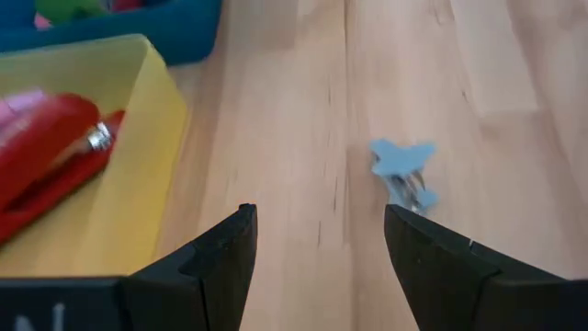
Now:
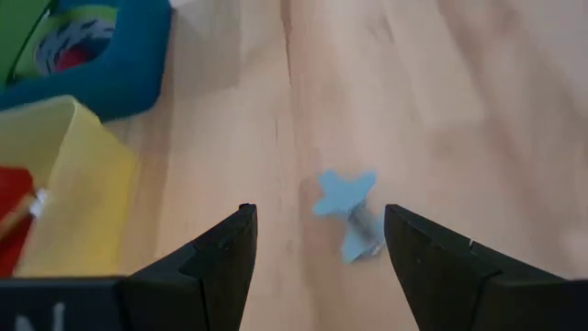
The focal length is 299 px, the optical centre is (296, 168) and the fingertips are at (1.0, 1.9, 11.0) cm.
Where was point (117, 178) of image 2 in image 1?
[173, 123]
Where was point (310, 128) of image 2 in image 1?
[362, 98]
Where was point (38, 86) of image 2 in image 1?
[110, 23]
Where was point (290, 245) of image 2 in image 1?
[335, 203]
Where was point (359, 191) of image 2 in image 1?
[417, 159]
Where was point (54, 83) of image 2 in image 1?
[125, 21]
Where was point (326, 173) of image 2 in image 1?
[378, 141]
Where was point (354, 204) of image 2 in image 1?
[412, 170]
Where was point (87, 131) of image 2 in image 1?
[158, 72]
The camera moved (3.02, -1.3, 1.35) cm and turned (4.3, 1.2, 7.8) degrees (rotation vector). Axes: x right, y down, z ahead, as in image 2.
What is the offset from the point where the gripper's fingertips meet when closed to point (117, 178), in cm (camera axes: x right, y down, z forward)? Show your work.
Match in image 1: (173, 123)
Lens distortion: small
With the camera's turn undone = (173, 123) rotated by (-4.3, -1.2, -7.8) degrees = (163, 163)
Parallax in x = 163 - 117 = 46 px
Pixels from centre = 163 - 296 = -133 px
Depth = (focal length * move right - pixels from centre * move ahead) / parallax = (299 * 3.02 - (-133) * 1.35) / 46 = (902.98 - (-179.55)) / 46 = 1082.53 / 46 = 23.5 cm
Right of the camera: about -14.3 cm
Down from the camera: about 0.8 cm
Offset = (right, down, depth) - fingertips = (-14.3, 0.8, 23.5) - (1.0, 1.9, 11.0) = (-15.3, -1.1, 12.5) cm
Is that point where the fingertips would close? no
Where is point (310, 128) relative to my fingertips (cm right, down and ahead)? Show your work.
Match in image 1: (362, 98)
Lens distortion: small
With the camera's turn undone = (362, 98) rotated by (-4.3, -1.2, -7.8) degrees = (346, 114)
Parallax in x = 346 - 310 = 36 px
Pixels from centre = 346 - 296 = 50 px
Depth = (focal length * move right - pixels from centre * move ahead) / parallax = (299 * 3.02 - 50 * 1.35) / 36 = (902.98 - 67.5) / 36 = 835.48 / 36 = 23.2 cm
Right of the camera = (x - centre x) * depth / focal length = (310 - 296) * 23.2 / 299 = 1.1 cm
Down from the camera = (y - centre y) * depth / focal length = (128 - 168) * 23.2 / 299 = -3.1 cm
Offset = (right, down, depth) - fingertips = (1.1, -3.1, 23.2) - (1.0, 1.9, 11.0) = (0.1, -5.0, 12.2) cm
Is that point where the fingertips would close? no
